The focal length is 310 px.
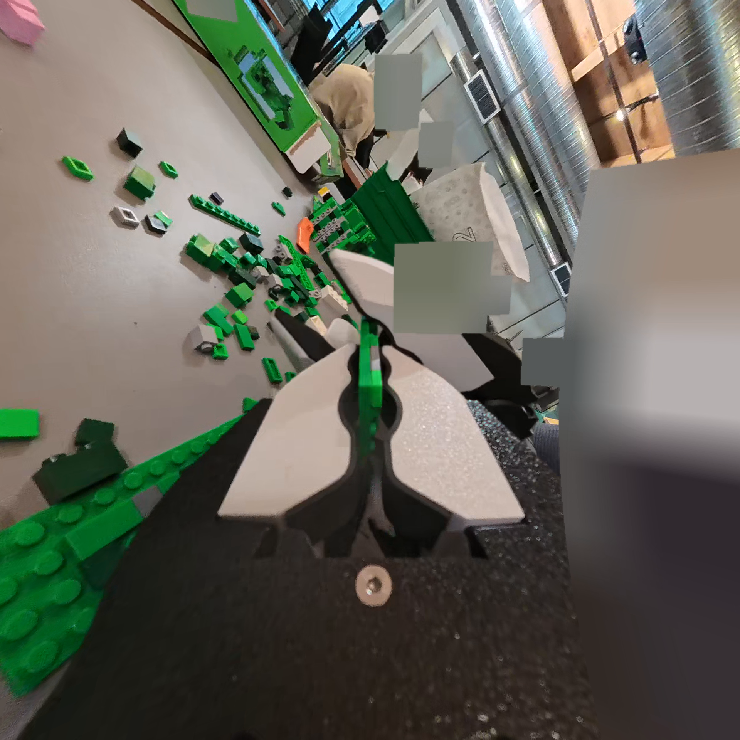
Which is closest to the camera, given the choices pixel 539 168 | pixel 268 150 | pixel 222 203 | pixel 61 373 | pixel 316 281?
pixel 61 373

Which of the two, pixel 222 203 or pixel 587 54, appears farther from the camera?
pixel 587 54

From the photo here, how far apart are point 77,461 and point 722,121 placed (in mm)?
3339

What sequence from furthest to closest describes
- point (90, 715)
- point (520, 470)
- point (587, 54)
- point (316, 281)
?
point (587, 54), point (316, 281), point (520, 470), point (90, 715)

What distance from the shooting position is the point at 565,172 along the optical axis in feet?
13.518

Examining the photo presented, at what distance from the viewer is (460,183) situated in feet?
1.542

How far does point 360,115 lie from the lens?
1887 mm

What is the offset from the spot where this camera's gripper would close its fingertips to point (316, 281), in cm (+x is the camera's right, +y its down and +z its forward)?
(-5.7, -8.4, 18.6)

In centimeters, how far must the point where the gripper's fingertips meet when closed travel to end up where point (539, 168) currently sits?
579.9

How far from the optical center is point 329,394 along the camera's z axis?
0.097 meters

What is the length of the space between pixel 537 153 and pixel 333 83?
12.943 ft

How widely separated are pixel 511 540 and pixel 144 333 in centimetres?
14.8

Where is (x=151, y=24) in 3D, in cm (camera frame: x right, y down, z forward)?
(-21.6, -34.2, 30.7)

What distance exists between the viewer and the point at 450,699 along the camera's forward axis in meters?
0.039

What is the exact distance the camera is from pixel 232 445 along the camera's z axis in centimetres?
7.9

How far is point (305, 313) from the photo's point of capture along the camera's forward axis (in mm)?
270

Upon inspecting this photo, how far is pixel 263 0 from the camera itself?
1993 millimetres

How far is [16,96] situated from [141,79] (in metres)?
0.142

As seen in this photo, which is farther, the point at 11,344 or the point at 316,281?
the point at 316,281

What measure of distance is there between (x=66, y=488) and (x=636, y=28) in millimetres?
3746

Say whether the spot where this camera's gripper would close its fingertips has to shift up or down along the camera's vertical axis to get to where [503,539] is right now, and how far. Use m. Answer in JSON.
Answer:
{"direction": "down", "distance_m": 0.042}

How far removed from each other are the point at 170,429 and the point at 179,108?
11.91 inches

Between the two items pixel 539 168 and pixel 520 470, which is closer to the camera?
pixel 520 470

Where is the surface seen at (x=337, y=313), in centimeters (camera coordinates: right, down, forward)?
(-3.5, -6.0, 33.1)

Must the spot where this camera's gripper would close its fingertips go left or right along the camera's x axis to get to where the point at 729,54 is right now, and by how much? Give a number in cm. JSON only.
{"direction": "right", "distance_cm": 205.2}

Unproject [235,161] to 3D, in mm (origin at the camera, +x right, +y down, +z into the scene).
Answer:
(-135, -209, 312)

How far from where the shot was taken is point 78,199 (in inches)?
5.35
